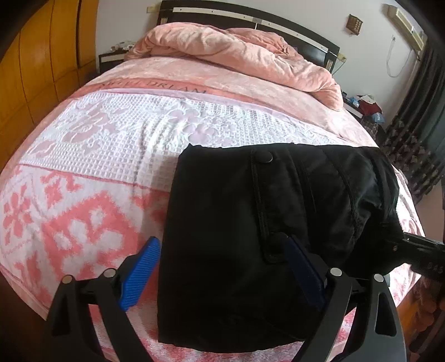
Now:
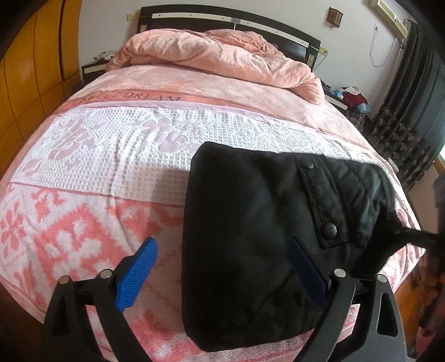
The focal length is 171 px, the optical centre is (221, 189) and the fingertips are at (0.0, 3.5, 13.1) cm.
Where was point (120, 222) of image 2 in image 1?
[147, 214]
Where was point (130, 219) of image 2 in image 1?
[158, 211]
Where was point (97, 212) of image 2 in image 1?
[119, 201]
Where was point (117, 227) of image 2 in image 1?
[143, 219]
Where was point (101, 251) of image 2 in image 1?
[123, 245]
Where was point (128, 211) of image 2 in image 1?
[156, 202]
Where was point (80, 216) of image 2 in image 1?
[98, 204]
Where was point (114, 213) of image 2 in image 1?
[139, 203]
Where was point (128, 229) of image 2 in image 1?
[157, 222]
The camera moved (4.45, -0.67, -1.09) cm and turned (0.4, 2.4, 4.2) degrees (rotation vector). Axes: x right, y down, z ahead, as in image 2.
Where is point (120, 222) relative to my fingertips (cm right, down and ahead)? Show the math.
Match in image 1: (147, 214)
Lens distortion: too large to triangulate
Estimated depth ≈ 21.8 cm
Right of the camera ≈ -14.9 cm
Down from the camera ≈ 5.0 cm
Offset = (right, down, depth) - fingertips = (-14.9, 5.0, 21.8) - (0.0, 3.5, 13.1) = (-14.9, 1.5, 8.7) cm
Between the fingers? no
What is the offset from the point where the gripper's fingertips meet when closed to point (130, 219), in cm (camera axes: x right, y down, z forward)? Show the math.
Match in image 1: (158, 211)
Lens distortion: too large to triangulate
Estimated depth ≈ 22.6 cm
Right of the camera ≈ -13.6 cm
Down from the camera ≈ 4.5 cm
Offset = (right, down, depth) - fingertips = (-13.6, 4.5, 22.6) - (0.0, 3.5, 13.1) = (-13.6, 1.0, 9.5) cm
Between the fingers? no
